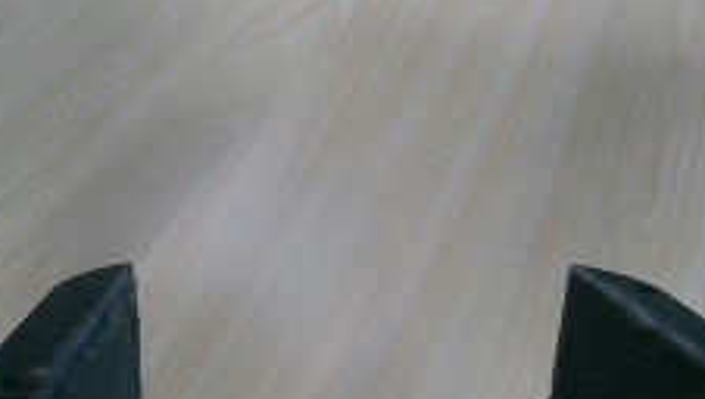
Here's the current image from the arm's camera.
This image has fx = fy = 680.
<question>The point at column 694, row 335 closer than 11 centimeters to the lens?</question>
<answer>Yes.</answer>
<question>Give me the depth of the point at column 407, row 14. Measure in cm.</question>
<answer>Around 36.3 centimeters.</answer>
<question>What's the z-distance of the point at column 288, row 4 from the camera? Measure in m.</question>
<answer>Around 0.360 meters.</answer>
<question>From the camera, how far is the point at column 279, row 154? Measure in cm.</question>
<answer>Around 27.9 centimeters.</answer>
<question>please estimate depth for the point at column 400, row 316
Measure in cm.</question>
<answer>Around 22.7 centimeters.</answer>
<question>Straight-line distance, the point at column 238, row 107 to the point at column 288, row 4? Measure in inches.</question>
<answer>Around 3.5 inches.</answer>
